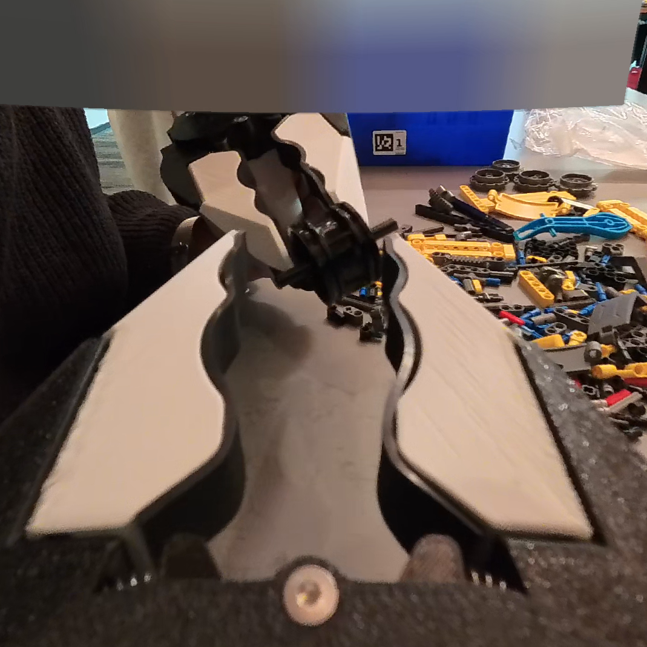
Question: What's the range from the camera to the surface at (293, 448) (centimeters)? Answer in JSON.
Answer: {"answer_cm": 24.8}

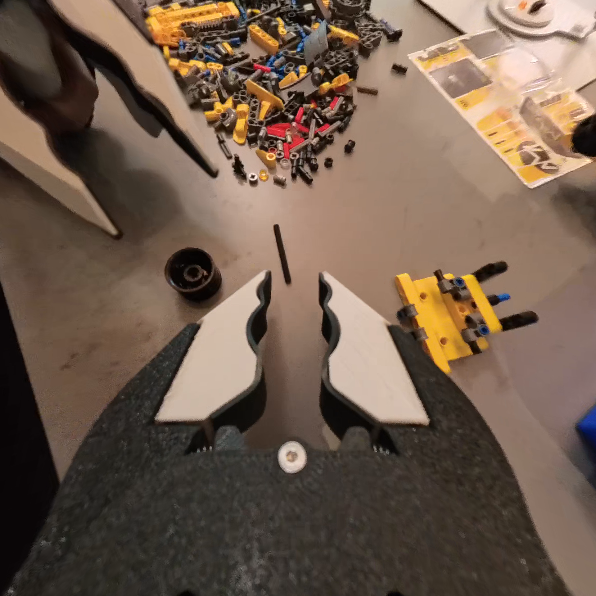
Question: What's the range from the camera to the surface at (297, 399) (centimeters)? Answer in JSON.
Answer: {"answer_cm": 15.4}

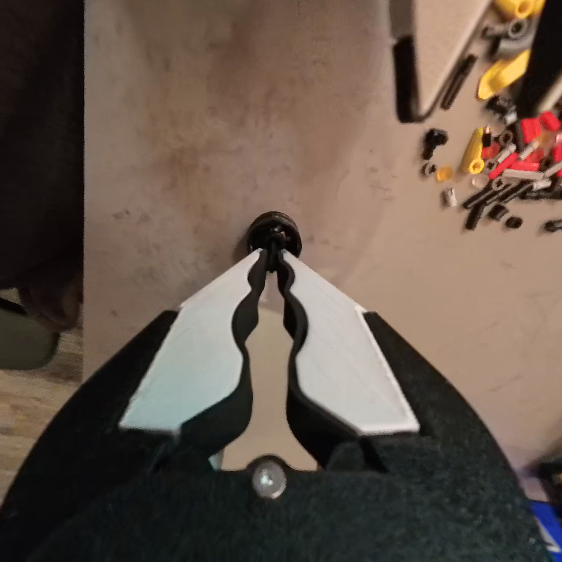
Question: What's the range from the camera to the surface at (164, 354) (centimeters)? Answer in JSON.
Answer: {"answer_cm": 8.0}

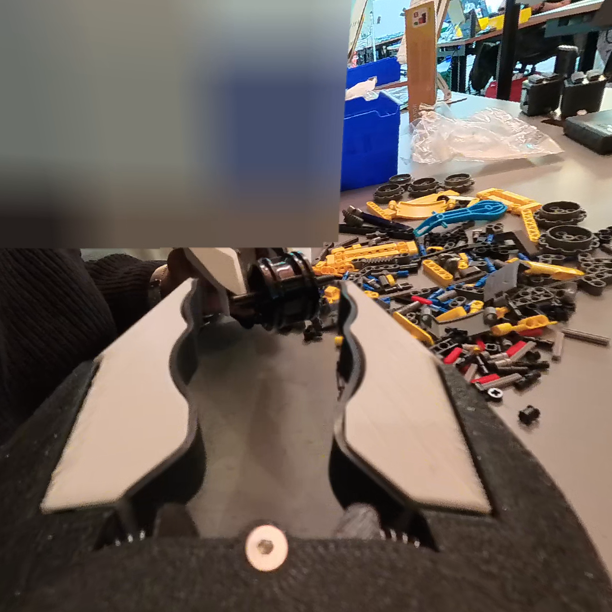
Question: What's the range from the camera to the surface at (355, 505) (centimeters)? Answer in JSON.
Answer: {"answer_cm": 7.5}

